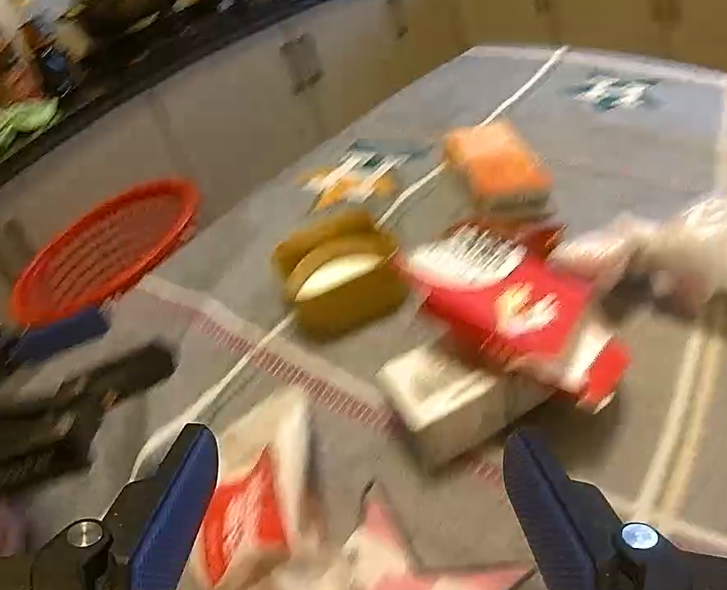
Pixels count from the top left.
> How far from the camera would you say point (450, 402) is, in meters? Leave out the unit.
0.18
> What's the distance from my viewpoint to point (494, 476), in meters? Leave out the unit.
0.19
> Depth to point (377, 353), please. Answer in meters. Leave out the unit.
0.25
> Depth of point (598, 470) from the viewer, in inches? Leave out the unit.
7
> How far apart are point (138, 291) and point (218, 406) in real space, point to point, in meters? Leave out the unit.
0.14
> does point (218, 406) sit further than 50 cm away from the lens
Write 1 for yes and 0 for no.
0
